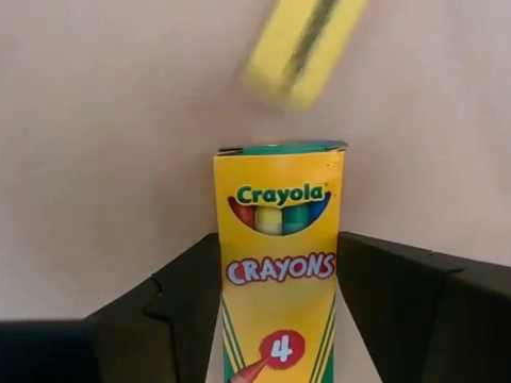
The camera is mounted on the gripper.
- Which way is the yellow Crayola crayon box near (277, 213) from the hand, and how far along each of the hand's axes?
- left 3 mm; up 16 mm; back 7 mm
